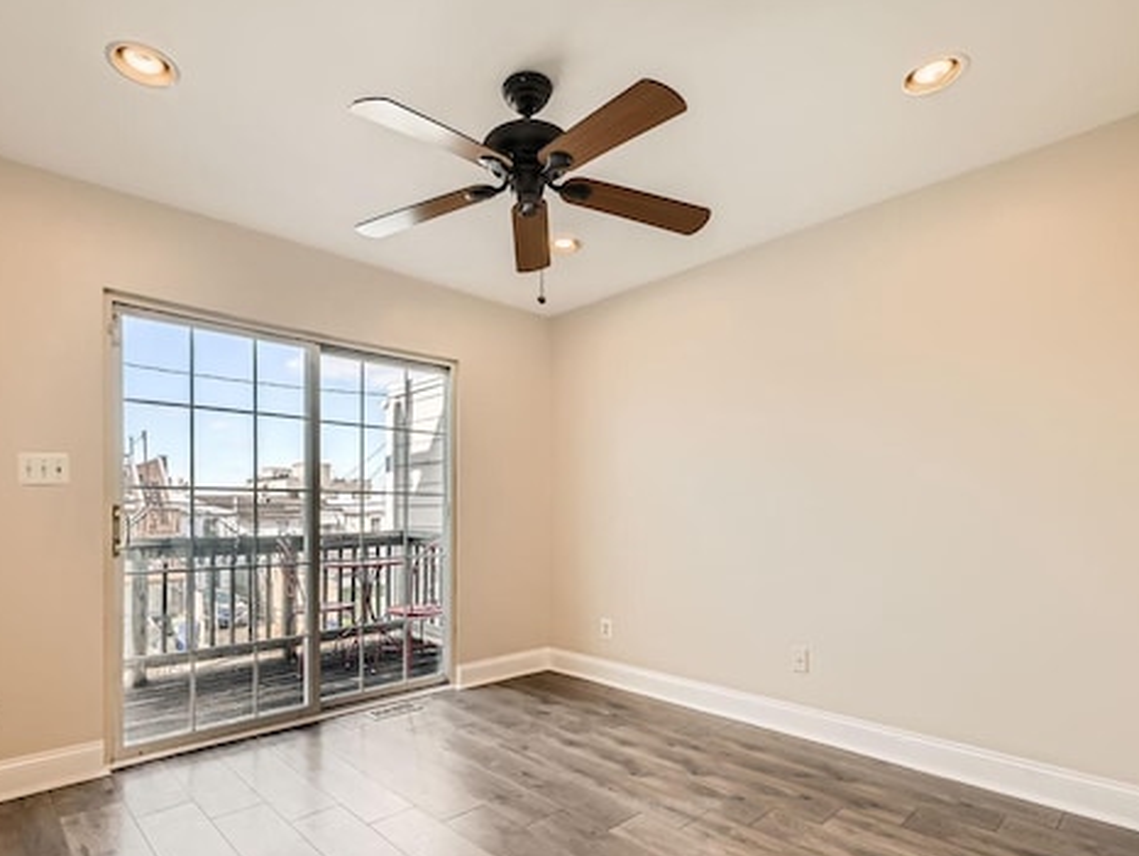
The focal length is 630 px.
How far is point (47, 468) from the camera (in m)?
2.517
